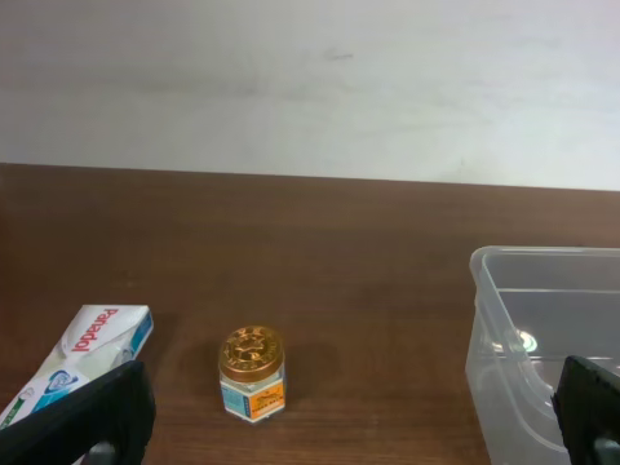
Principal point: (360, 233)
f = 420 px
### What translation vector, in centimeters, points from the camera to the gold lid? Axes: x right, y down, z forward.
(-6.8, 7.1, 26.3)

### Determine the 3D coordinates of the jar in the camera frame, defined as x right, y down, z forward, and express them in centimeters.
(-6.5, 8.5, 25.1)

